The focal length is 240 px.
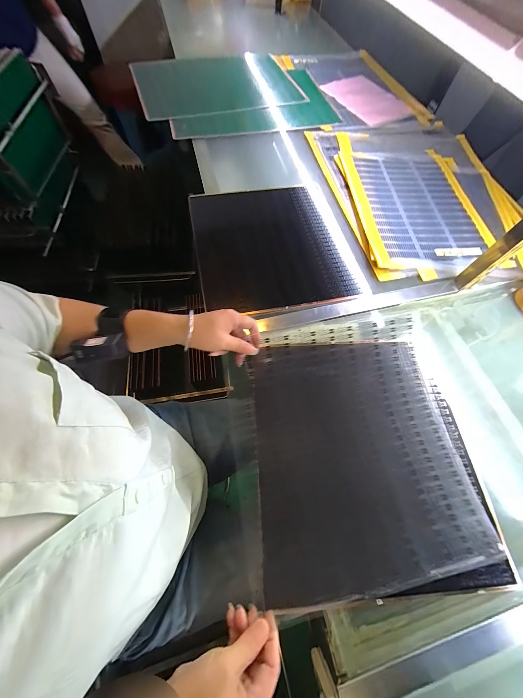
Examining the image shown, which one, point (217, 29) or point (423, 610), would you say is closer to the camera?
point (423, 610)

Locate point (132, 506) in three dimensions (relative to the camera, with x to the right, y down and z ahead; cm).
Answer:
(-11.8, 14.5, 22.2)

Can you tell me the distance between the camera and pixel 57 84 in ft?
3.217

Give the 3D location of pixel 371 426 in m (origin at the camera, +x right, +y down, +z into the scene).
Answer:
(0.186, 0.131, 0.406)

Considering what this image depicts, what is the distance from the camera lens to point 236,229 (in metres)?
0.734

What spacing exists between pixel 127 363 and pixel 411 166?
3.431ft

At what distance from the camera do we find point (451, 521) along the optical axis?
35.3cm

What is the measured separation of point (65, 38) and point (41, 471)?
1354 millimetres

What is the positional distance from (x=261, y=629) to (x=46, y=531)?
10.69 inches

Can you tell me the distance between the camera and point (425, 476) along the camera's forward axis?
378 millimetres

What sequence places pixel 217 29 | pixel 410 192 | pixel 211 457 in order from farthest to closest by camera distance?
pixel 217 29 > pixel 410 192 > pixel 211 457

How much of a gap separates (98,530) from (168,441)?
0.733 feet

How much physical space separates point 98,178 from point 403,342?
128.1cm

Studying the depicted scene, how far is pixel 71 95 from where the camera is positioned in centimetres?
100.2

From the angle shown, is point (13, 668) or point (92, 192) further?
point (92, 192)

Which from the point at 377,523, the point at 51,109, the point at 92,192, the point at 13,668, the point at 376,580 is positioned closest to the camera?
the point at 13,668

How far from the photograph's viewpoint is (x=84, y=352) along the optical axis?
0.305 m

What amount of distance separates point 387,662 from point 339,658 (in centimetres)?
5.7

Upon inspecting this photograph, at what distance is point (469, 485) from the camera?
0.372 metres

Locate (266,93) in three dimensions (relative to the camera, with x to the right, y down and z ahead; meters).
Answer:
(0.018, -0.946, 0.893)

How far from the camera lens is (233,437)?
0.506 metres

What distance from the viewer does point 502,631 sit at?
12.25 inches

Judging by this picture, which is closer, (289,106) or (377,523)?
(377,523)
